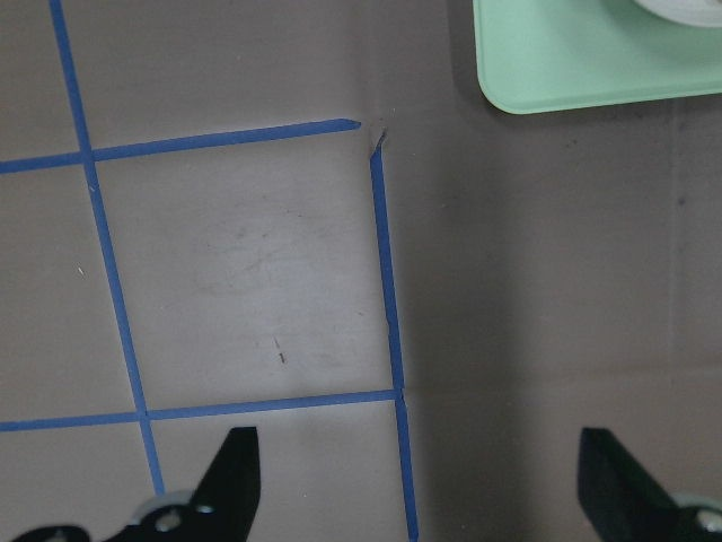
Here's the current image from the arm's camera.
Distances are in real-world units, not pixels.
Let me check the distance from pixel x=417, y=253 to pixel x=129, y=181.
0.251 m.

Work out how far pixel x=152, y=364 is from the camera's viewpoint.
0.481 m.

distance from camera to pixel x=513, y=157?
0.429 m.

how far away is pixel x=689, y=59 from the camera in this shot
0.406 m.

Compute the depth of pixel x=144, y=496 in camera coordinates.
0.513 m.

Kindly provide the distance between pixel x=152, y=364 and pixel x=44, y=210.
0.162 m.

